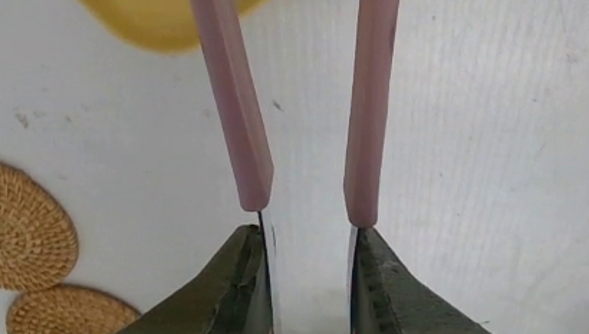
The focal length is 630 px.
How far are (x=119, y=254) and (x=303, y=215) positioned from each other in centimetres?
11.7

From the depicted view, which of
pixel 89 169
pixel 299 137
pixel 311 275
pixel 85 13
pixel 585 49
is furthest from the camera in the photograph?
pixel 311 275

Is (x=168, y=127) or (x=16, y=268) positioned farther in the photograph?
(x=16, y=268)

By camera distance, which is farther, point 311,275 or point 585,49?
point 311,275

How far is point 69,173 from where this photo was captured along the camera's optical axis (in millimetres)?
342

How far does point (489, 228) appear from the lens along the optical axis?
32.7 cm

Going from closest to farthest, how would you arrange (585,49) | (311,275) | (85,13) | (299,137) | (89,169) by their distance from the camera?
1. (585,49)
2. (85,13)
3. (299,137)
4. (89,169)
5. (311,275)

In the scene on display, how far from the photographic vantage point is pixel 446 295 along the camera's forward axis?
36.0 centimetres

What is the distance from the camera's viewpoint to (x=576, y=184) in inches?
11.94

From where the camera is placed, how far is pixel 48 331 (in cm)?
41.8

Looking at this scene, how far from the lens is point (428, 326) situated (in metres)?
0.085

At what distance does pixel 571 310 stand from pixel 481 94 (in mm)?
157

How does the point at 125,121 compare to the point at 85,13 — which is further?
the point at 125,121

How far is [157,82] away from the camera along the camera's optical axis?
0.301 meters

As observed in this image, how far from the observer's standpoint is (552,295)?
0.350m

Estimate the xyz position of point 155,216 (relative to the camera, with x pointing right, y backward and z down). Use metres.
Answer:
(-0.077, -0.352, 0.028)

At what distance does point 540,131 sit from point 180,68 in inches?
6.77

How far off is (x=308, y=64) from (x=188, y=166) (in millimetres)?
89

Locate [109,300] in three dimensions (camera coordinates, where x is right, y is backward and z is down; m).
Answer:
(-0.115, -0.397, 0.083)

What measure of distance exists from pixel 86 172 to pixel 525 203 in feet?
0.759

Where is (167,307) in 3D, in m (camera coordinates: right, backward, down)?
(-0.019, -0.095, 0.021)

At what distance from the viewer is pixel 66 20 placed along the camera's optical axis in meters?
0.287

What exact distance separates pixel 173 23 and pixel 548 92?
0.559ft
